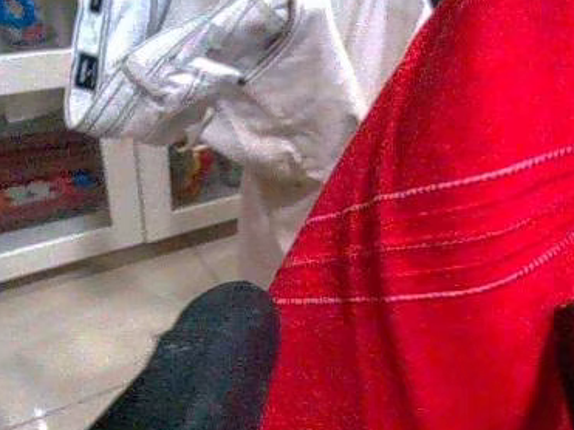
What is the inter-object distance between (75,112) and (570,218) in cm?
64.1

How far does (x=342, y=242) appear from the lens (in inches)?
4.04

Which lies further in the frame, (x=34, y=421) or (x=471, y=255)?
(x=34, y=421)

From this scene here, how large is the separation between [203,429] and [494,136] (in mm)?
59

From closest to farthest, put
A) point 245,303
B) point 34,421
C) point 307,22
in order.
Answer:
1. point 245,303
2. point 307,22
3. point 34,421

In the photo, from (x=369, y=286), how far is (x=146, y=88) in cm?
54.9

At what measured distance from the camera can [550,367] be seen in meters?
0.093

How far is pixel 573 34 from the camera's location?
0.090 m

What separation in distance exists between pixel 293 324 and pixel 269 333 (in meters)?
0.019

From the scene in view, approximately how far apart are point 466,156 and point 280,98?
1.740 feet

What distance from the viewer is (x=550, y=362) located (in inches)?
3.67

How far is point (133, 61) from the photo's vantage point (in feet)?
2.025

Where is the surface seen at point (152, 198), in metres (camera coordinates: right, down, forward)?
(-0.225, -0.025, 1.096)

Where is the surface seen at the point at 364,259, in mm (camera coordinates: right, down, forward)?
(12, 7, 100)

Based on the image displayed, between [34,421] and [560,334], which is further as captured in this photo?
[34,421]

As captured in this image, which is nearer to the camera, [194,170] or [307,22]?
[307,22]

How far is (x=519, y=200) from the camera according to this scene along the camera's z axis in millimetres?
92

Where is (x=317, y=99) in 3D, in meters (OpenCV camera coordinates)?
(0.030, -0.107, 0.601)

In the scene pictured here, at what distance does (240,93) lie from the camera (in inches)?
24.72

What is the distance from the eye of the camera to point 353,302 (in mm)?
102

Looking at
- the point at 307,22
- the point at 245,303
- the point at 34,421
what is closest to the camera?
the point at 245,303

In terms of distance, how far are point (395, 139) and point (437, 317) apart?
0.029 metres

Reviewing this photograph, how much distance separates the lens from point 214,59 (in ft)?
1.967
